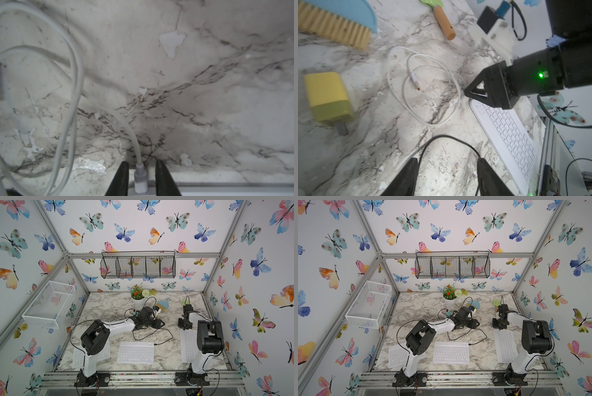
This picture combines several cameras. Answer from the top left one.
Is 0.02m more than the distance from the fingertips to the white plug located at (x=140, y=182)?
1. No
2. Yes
2.
